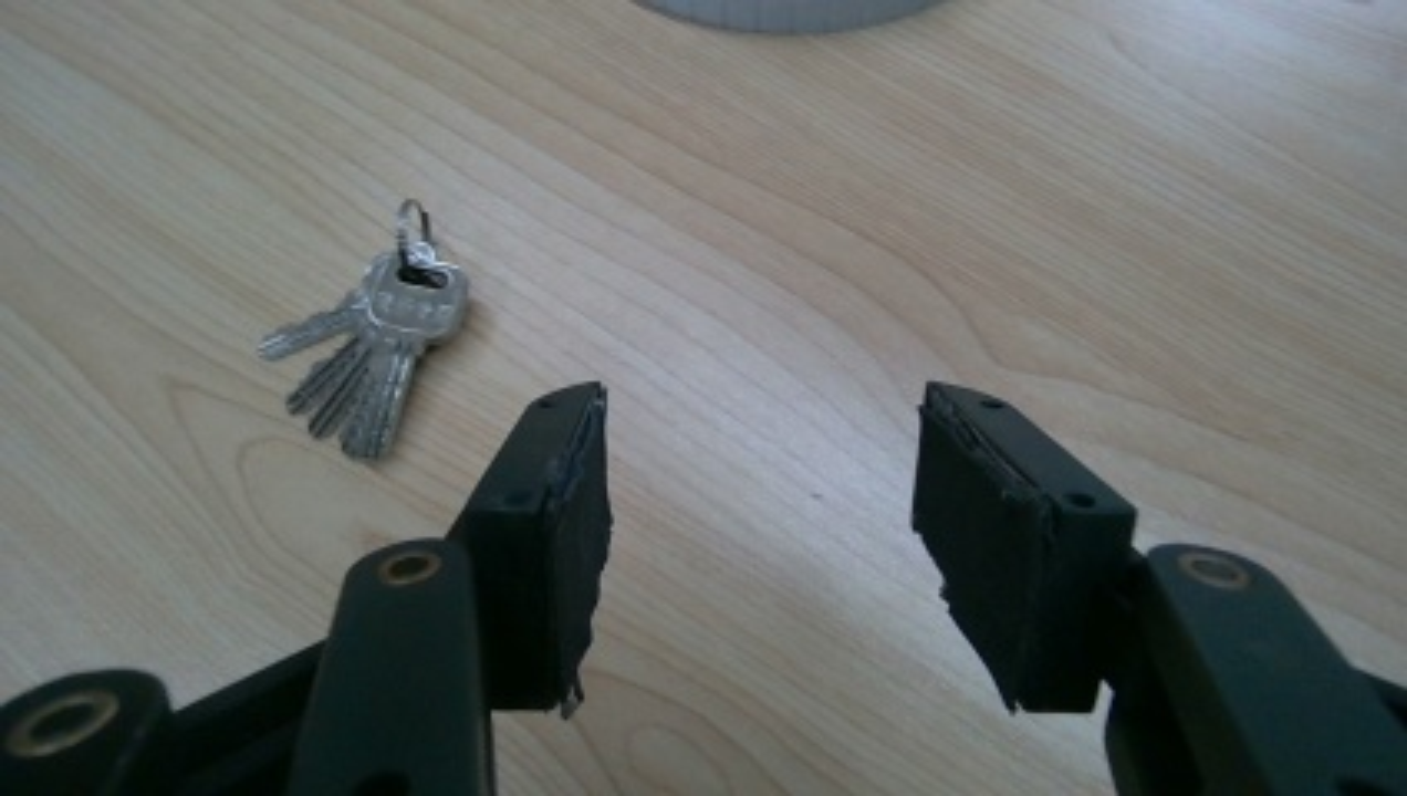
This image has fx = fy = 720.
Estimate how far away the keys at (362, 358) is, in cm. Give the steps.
Physical size ~ 5.2 cm
Edges: (308, 412), (455, 268)
Size in pixels = sqrt((455 - 308)**2 + (412 - 268)**2) = 206 px
Depth = focal length * physical size / size in pixels = 720 * 5.2 / 206 = 18.2 cm
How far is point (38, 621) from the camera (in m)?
0.170
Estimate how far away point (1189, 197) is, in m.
0.191
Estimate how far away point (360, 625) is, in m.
0.060
